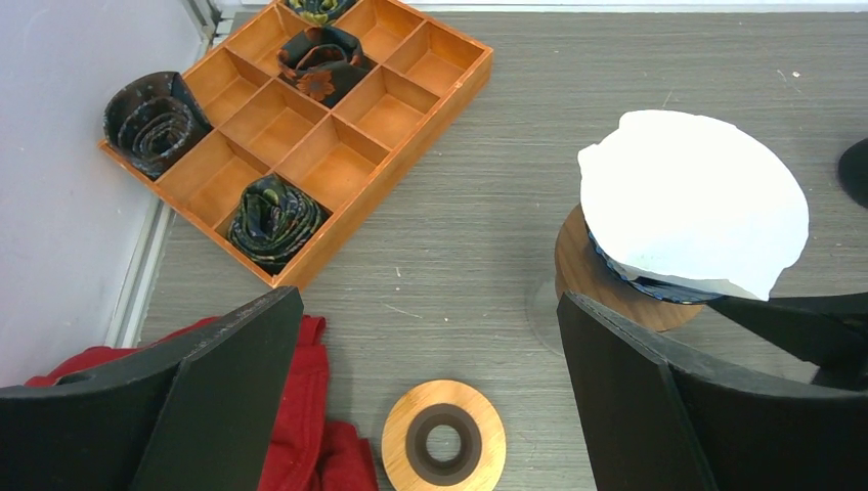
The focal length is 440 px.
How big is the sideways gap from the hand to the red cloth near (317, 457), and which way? left by 9 centimeters
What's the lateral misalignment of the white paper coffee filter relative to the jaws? right by 13 centimeters
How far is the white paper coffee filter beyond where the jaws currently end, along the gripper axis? roughly 7 centimeters
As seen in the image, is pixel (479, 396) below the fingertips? yes
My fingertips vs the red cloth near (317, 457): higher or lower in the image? higher
